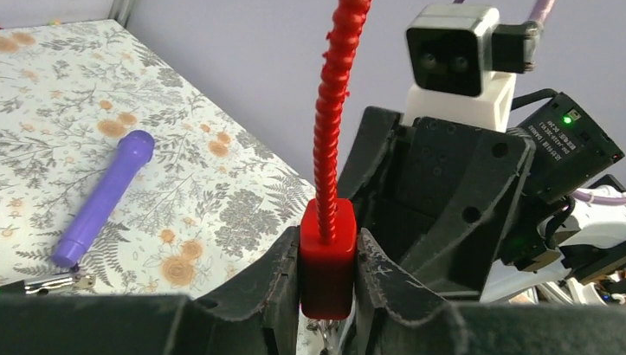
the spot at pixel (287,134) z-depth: 83.1 centimeters.
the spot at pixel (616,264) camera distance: 43.2 centimeters.
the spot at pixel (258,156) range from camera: 78.1 centimeters.
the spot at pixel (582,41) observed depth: 58.1 centimeters.
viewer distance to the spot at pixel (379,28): 67.9 centimeters.
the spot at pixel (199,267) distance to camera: 52.9 centimeters.
